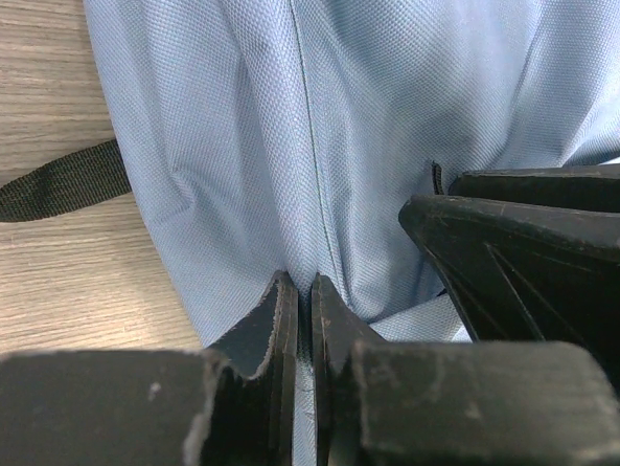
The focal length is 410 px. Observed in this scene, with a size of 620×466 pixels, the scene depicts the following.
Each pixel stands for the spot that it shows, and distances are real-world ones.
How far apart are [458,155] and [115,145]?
0.153 metres

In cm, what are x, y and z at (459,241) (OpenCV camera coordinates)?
(5.0, 0.3, 13.6)

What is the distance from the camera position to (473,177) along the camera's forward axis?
163mm

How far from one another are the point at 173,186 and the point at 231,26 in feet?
0.199

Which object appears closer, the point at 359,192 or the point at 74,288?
the point at 359,192

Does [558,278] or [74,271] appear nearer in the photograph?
[558,278]

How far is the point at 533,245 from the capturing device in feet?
0.372

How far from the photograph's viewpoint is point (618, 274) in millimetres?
96

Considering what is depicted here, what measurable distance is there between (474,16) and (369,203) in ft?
0.255

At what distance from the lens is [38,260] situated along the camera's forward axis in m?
0.191

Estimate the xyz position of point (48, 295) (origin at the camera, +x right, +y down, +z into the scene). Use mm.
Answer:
(-125, 30, 195)

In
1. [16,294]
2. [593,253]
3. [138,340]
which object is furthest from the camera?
[138,340]

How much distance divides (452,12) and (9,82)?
184mm

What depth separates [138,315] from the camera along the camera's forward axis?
0.216m

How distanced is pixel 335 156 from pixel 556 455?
0.403 feet

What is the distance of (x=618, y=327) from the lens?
0.100 metres

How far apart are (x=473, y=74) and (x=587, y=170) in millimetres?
52

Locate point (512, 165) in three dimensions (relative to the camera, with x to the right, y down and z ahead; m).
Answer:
(0.089, -0.029, 0.178)

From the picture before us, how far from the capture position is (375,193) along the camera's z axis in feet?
0.515

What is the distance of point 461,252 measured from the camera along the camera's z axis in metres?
0.137

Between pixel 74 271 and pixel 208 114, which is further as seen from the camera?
pixel 74 271

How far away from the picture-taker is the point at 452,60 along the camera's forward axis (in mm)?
145

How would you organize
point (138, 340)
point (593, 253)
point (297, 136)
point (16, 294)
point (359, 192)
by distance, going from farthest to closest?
point (138, 340), point (16, 294), point (359, 192), point (297, 136), point (593, 253)
